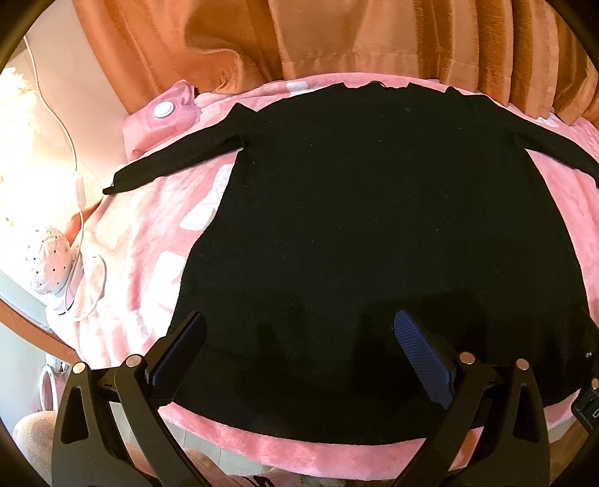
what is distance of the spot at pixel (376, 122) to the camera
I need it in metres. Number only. 0.284
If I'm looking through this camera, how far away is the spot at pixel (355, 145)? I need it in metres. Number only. 0.268
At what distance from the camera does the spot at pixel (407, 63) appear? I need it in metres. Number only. 0.314
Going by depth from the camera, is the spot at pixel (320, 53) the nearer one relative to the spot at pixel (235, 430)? nope
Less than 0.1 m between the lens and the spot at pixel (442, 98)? nope
